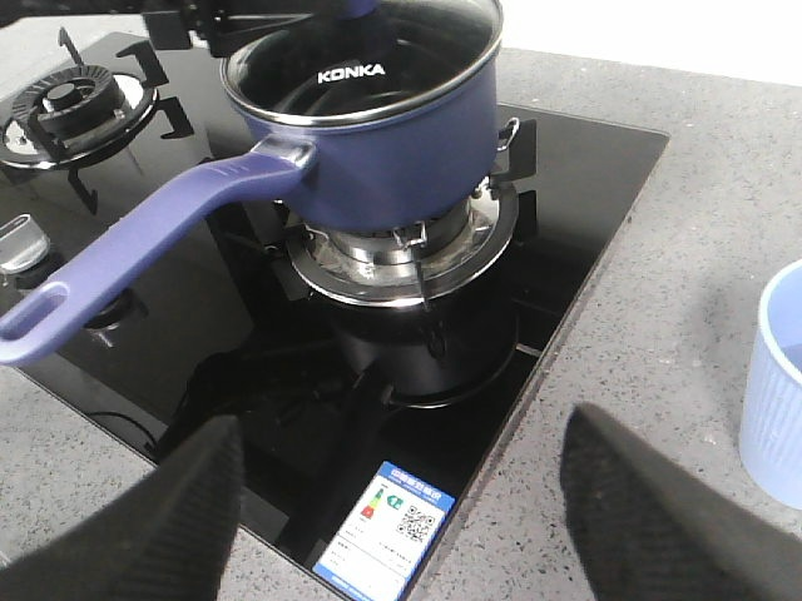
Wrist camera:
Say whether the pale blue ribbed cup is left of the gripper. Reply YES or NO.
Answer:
NO
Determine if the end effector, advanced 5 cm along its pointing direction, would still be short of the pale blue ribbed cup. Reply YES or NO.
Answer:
YES
